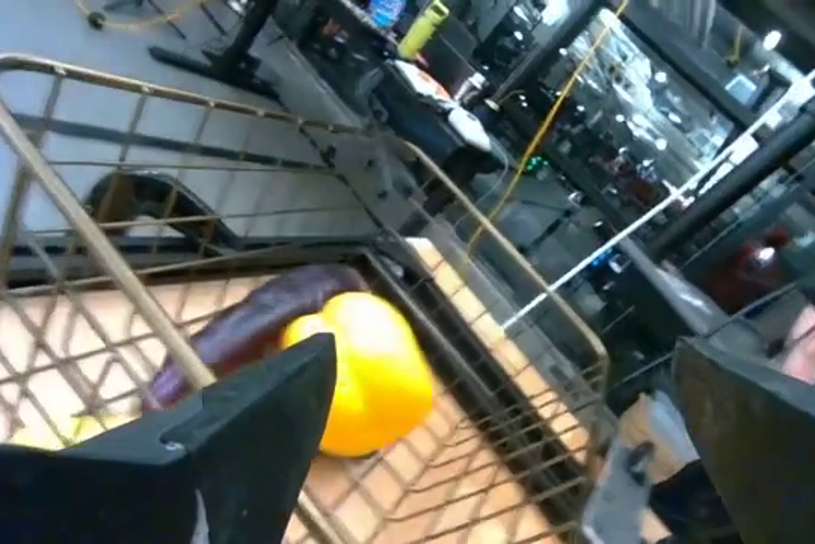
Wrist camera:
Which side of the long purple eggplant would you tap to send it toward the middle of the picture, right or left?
Left
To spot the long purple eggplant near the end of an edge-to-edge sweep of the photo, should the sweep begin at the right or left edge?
Right
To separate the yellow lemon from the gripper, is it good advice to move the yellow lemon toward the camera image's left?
Yes
